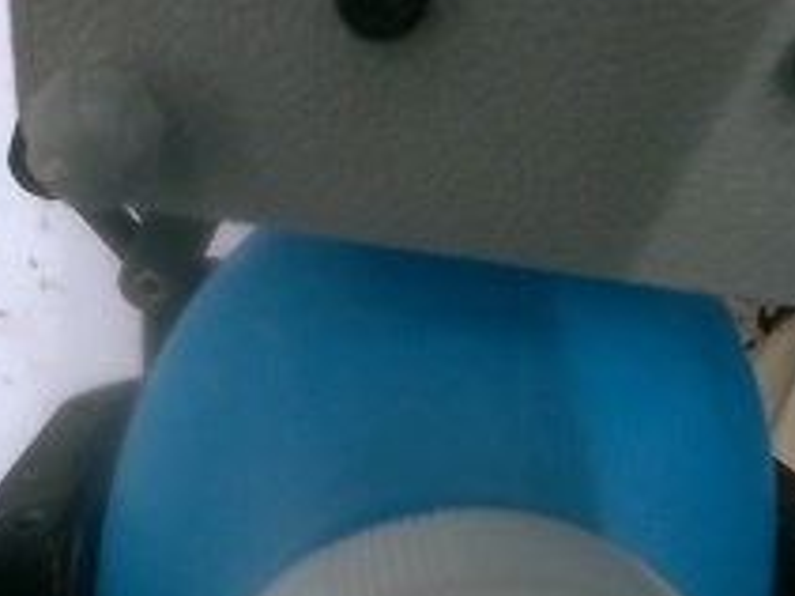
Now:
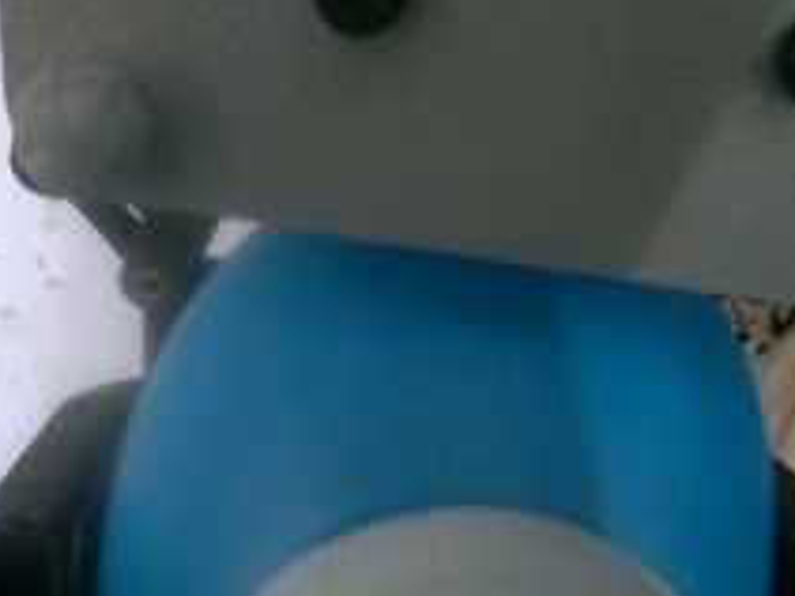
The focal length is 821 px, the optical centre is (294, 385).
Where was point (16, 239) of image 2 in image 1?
[10, 240]
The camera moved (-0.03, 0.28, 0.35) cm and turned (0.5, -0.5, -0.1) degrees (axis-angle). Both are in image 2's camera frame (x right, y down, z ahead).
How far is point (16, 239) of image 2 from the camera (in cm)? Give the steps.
In image 1: (10, 240)
Lens distortion: small
Corrected for the turn = (10, 240) rotated by (-0.5, 0.5, 0.1) degrees = (19, 247)
Disparity in y = 247 − 239 = 8 px, too small to triangulate
Depth ≈ 32.8 cm
